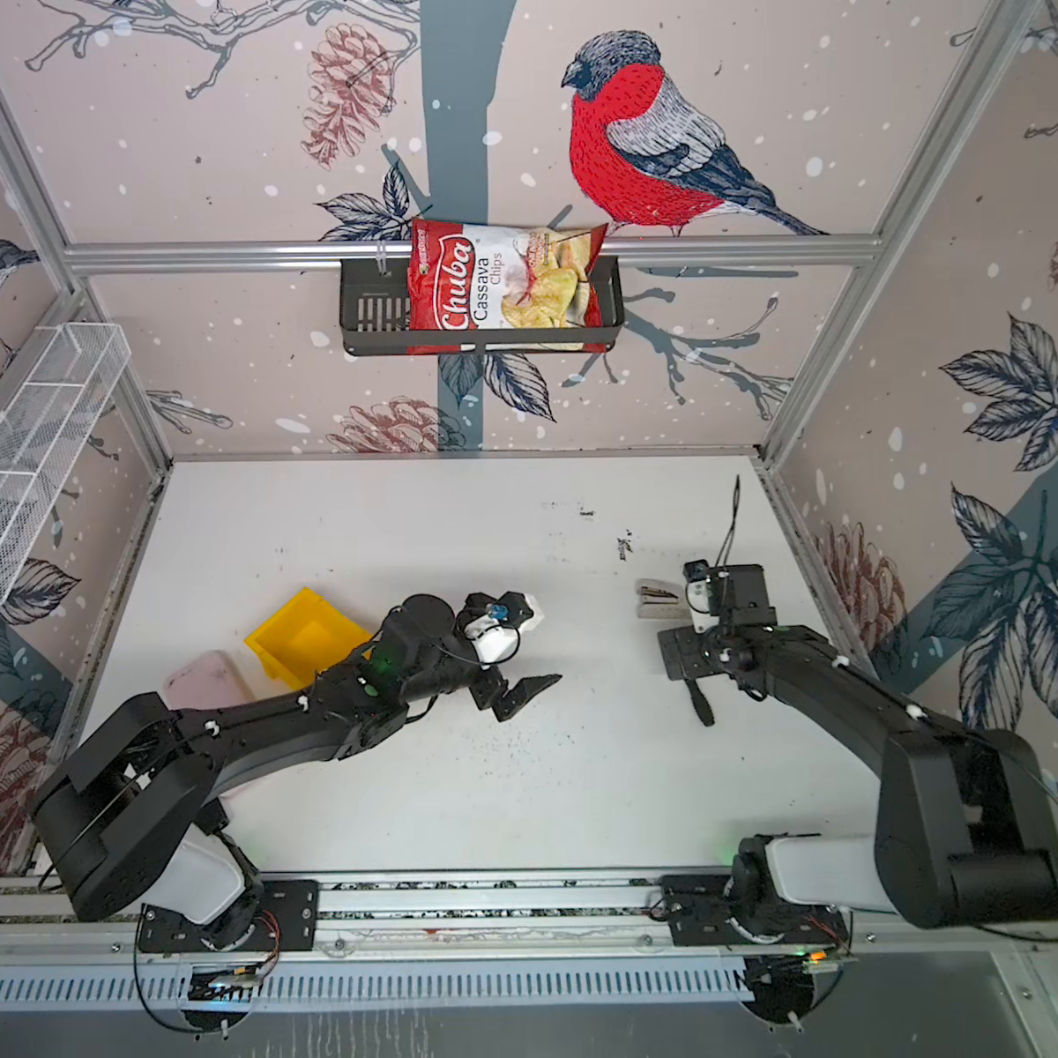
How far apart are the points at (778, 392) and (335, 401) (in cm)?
81.7
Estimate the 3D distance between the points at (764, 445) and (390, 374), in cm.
74.5
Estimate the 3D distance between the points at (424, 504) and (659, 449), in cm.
49.6
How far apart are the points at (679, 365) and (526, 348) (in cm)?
37.5
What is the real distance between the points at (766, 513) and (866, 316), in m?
0.353
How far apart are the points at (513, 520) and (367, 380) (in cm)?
36.4
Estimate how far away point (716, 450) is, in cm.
127.7
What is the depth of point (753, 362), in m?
1.119
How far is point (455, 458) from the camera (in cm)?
131.4
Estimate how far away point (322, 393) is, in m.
1.180
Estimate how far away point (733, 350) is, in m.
1.110
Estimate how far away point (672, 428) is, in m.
1.232
